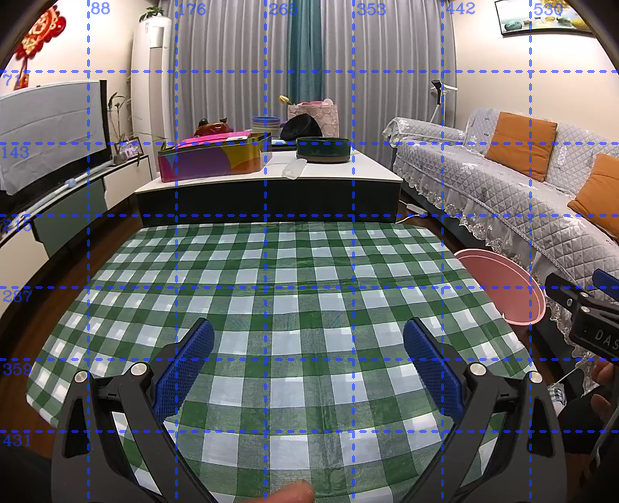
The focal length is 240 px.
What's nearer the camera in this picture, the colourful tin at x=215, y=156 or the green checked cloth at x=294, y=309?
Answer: I'd say the green checked cloth.
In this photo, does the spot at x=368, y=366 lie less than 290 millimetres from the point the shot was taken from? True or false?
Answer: True
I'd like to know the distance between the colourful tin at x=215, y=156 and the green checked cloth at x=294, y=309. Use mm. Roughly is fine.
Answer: They're about 351 millimetres apart.
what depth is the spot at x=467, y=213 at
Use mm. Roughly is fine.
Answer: Estimated at 857 millimetres.
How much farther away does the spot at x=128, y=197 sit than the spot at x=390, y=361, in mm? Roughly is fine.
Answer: 1060 millimetres.
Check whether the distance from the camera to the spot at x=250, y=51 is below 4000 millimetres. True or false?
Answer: True
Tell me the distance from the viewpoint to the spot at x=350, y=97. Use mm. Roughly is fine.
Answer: Somewhere near 1859 millimetres.
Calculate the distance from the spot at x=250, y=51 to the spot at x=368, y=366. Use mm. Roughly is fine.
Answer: Best guess: 2444 millimetres.
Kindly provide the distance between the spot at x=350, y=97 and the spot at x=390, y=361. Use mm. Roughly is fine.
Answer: That's roughly 2279 millimetres.
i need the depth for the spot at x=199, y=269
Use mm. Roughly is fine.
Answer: I'd estimate 350 millimetres.
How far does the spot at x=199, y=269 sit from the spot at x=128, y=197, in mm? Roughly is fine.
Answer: approx 1491 millimetres
